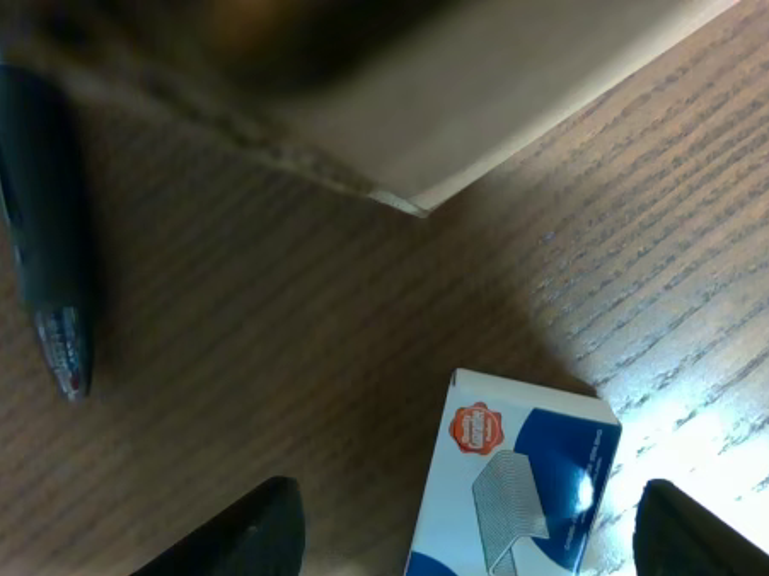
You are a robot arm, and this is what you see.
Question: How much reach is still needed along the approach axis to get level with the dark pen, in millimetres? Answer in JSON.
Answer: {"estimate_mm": 21}

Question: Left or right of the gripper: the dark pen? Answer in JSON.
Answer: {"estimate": "left"}

